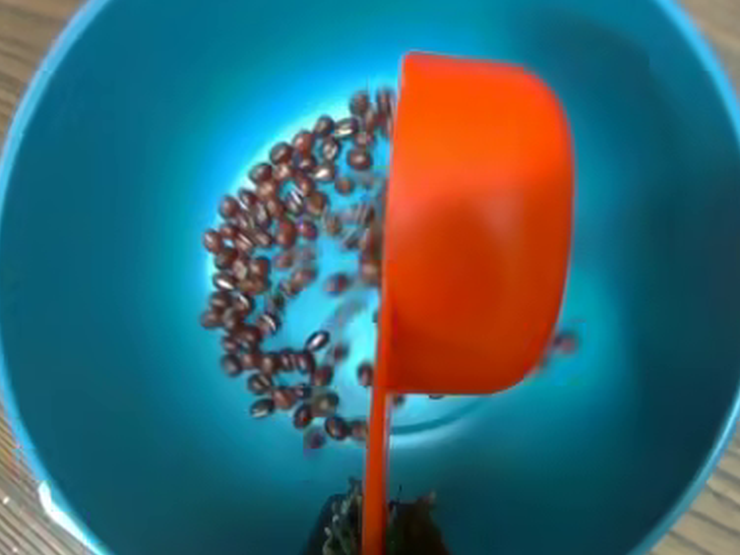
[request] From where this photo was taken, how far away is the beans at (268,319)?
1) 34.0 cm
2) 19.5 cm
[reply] 2) 19.5 cm
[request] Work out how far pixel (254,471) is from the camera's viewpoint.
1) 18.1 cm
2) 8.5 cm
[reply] 1) 18.1 cm
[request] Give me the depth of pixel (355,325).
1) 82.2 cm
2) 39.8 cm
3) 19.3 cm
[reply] 3) 19.3 cm
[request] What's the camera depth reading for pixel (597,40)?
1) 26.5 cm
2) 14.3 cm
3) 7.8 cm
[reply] 2) 14.3 cm
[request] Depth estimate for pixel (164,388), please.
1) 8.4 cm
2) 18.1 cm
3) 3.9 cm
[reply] 2) 18.1 cm
